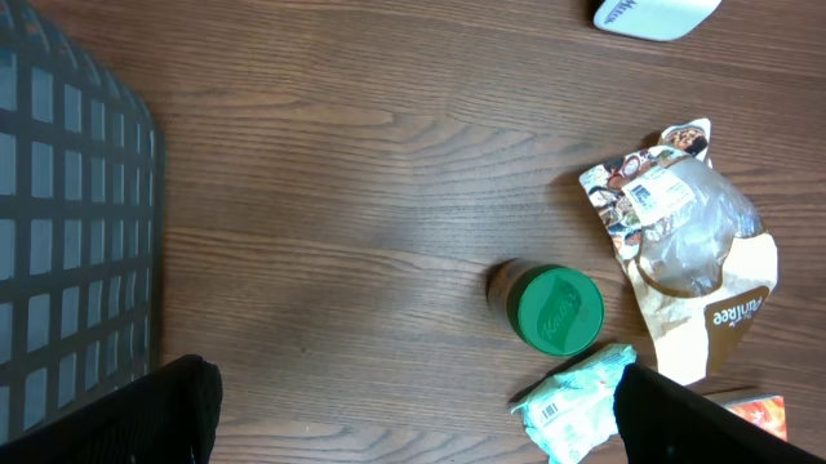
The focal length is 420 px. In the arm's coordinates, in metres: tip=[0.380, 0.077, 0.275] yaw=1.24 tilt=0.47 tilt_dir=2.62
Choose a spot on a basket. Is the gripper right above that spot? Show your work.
Basket: pixel (65, 258)
Going straight down, the gripper lands at: (383, 271)
Error right in the image ≈ -0.166 m
Error up in the image ≈ 0.020 m
Image right, in the arm's axes = (cos(yaw), sin(yaw)) = (cos(1.24), sin(1.24)) = (0.325, 0.946)
Image up, in the arm's axes = (-sin(yaw), cos(yaw)) = (-0.946, 0.325)
Move = error right × image right + error up × image up = -0.166 × (0.325, 0.946) + 0.020 × (-0.946, 0.325) = (-0.073, -0.151) m
Target = tip + move = (0.380, 0.077) + (-0.073, -0.151) = (0.307, -0.074) m
Length of the move = √((-0.073)² + (-0.151)²) = 0.168 m
Lined up (within 0.02 m)? 0.168 ≥ 0.02, so no
